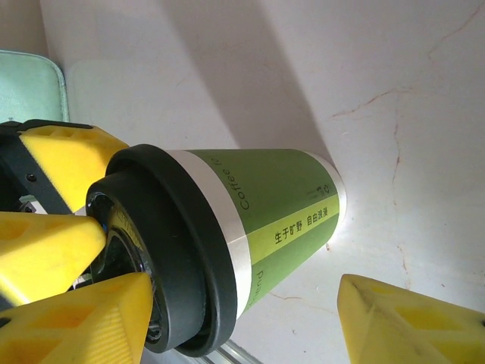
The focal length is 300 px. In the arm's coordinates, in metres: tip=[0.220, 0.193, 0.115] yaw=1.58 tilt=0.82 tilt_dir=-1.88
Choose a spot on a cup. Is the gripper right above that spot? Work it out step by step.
Cup: at (281, 205)
Spot straight below the gripper: (379, 213)
Offset right in the picture ≈ -0.015 m
Offset up in the picture ≈ 0.017 m
Picture right, in the arm's axes = (cos(yaw), sin(yaw)) = (cos(1.58), sin(1.58)) = (-0.009, 1.000)
Picture up, in the arm's axes = (-sin(yaw), cos(yaw)) = (-1.000, -0.009)
Move = offset right · picture right + offset up · picture up = -0.015 · (-0.009, 1.000) + 0.017 · (-1.000, -0.009) = (-0.017, -0.015) m
Target = tip + move = (0.220, 0.193) + (-0.017, -0.015) = (0.203, 0.178) m
Distance to move = √((-0.017)² + (-0.015)²) = 0.023 m
Lined up (within 0.02 m)? 0.023 ≥ 0.02, so no
